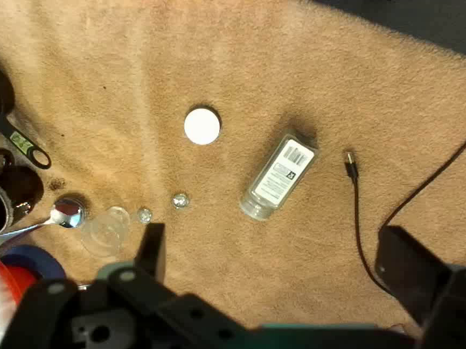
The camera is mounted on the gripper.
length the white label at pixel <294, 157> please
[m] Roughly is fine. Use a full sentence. The longest side of the white label at pixel <294, 157> is approximately 0.07 m.
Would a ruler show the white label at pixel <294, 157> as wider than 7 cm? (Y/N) N
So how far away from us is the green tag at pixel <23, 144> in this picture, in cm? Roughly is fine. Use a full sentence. The range from the camera to the green tag at pixel <23, 144> is 49 cm.
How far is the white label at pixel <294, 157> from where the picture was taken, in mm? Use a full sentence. The depth of the white label at pixel <294, 157> is 416 mm.
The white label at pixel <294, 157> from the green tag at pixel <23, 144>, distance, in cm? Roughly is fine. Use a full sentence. A straight line from the white label at pixel <294, 157> to the green tag at pixel <23, 144> would be 32 cm long.
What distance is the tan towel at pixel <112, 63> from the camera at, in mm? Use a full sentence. The tan towel at pixel <112, 63> lies at roughly 463 mm from the camera.
